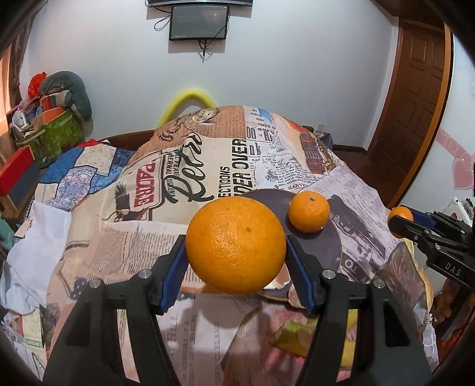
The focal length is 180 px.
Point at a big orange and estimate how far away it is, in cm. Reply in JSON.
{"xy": [234, 241], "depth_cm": 9.1}
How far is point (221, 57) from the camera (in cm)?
108.5
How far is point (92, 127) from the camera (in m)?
1.127
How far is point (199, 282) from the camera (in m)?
0.195
